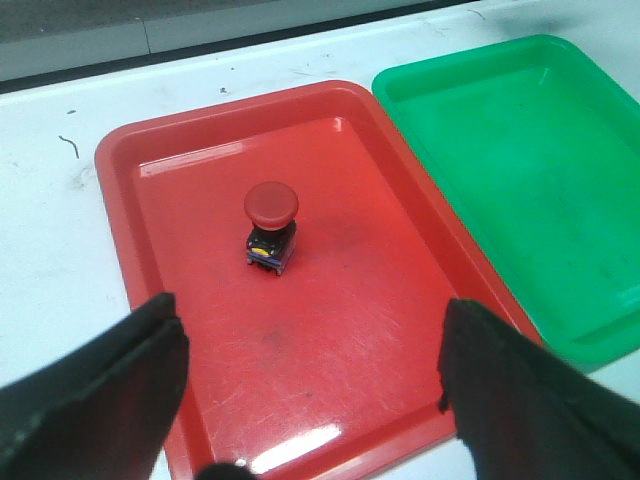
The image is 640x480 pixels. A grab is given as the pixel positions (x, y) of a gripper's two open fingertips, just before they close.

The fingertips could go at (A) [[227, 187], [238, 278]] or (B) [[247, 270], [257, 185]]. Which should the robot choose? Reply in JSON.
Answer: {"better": "B", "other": "slips"}

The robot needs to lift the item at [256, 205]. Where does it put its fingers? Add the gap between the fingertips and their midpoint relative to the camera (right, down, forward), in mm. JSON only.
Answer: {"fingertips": [[230, 226], [310, 225]], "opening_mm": 59, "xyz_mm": [-37, 6, 364]}

